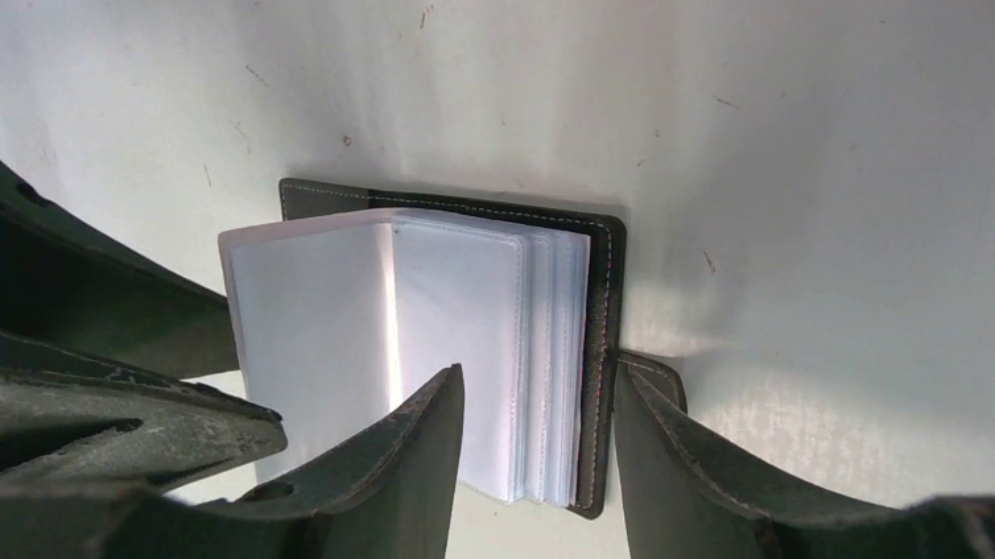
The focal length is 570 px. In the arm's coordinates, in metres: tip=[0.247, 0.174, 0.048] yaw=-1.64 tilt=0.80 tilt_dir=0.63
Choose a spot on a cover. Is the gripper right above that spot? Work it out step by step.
Cover: pixel (605, 343)
Where the gripper would land: (600, 342)
Gap right in the picture ≈ 0.002 m
Gap up in the picture ≈ 0.000 m
Picture right, in the arm's axes = (cos(yaw), sin(yaw)) = (cos(-1.64), sin(-1.64)) = (-0.069, -0.998)
Picture up, in the arm's axes = (-sin(yaw), cos(yaw)) = (0.998, -0.069)
Move = gap right · picture right + gap up · picture up = 0.002 · (-0.069, -0.998) + 0.000 · (0.998, -0.069) = (0.000, -0.002) m
Goal = tip + move = (0.247, 0.174) + (0.000, -0.002) = (0.247, 0.172) m
Distance to move = √(0.000² + (-0.002)²) = 0.002 m
Lined up (within 0.02 m)? 0.002 < 0.02, so yes
